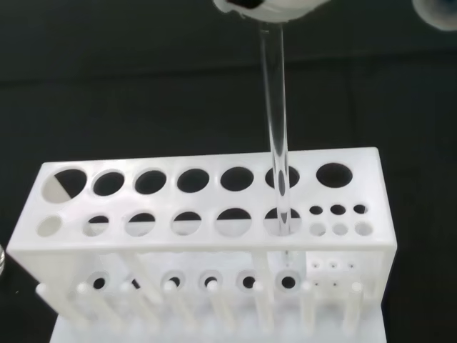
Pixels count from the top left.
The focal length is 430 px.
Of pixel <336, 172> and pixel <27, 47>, pixel <336, 172> is higher.
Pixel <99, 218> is 82 millimeters above the tabletop.
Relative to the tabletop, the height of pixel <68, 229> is 89 millimeters.
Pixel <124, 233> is 90 millimeters above the tabletop.
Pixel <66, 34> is 0 millimeters above the tabletop.
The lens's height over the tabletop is 307 millimeters.
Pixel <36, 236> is 88 millimeters above the tabletop.
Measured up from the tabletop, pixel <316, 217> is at 90 millimeters.
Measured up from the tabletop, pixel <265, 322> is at 21 millimeters.
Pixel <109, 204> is 90 millimeters above the tabletop.
